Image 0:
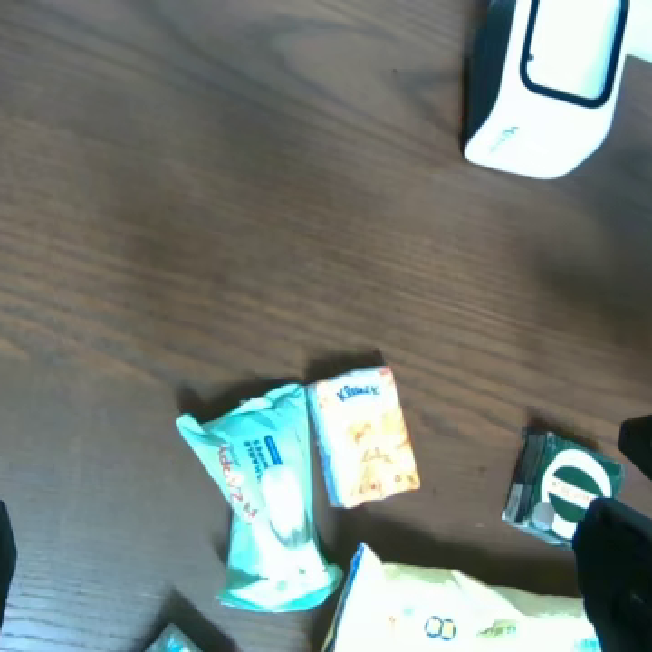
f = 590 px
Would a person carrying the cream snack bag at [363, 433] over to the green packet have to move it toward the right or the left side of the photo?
left

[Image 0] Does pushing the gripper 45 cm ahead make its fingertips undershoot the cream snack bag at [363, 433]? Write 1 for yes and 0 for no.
0

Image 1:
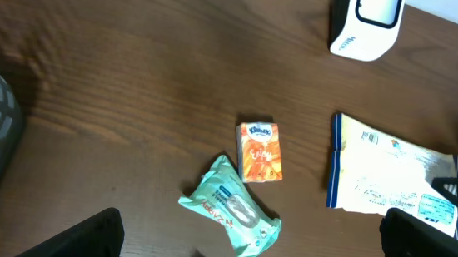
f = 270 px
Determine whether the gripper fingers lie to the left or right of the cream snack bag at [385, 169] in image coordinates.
left

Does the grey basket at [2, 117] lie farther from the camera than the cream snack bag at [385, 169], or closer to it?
closer

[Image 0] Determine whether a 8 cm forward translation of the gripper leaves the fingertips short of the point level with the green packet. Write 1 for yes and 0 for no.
1

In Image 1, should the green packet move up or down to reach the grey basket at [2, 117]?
up

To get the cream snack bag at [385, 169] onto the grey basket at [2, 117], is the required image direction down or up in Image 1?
up

